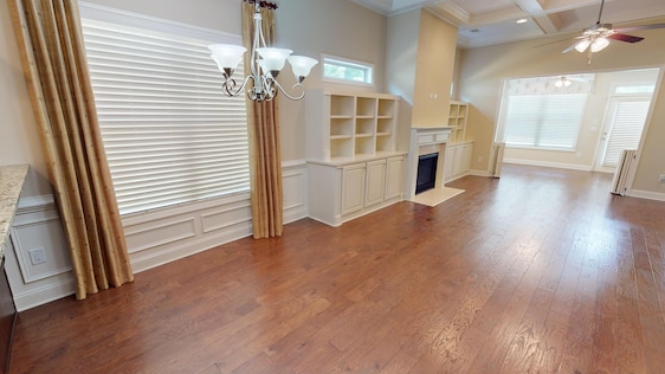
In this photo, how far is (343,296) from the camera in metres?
2.43

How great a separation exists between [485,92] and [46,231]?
26.0ft

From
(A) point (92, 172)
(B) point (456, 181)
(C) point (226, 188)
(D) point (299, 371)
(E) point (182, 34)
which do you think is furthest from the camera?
(B) point (456, 181)

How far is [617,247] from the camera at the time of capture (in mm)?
3455

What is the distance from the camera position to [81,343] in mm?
1811

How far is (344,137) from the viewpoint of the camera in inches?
162

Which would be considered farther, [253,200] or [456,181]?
[456,181]

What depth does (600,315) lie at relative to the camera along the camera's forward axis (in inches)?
91.3

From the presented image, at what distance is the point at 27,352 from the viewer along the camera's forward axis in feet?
5.63

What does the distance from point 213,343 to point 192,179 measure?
169cm

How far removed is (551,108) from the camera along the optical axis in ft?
27.4

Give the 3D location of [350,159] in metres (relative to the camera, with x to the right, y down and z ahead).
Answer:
(0.24, -0.40, 4.09)

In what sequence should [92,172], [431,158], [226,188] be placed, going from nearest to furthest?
1. [92,172]
2. [226,188]
3. [431,158]

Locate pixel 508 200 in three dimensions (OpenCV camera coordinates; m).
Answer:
(3.01, 0.23, 5.20)

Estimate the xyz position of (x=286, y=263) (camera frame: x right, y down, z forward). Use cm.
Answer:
(-48, 78, 293)

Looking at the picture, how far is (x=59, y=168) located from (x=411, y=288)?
9.72ft

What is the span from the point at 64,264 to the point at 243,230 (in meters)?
1.64

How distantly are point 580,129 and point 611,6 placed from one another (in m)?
3.99

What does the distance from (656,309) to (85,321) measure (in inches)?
171

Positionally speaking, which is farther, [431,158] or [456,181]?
[456,181]

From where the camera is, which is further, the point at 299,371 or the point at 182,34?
the point at 182,34

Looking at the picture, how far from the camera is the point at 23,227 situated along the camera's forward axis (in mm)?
2021

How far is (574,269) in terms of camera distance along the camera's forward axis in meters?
2.96
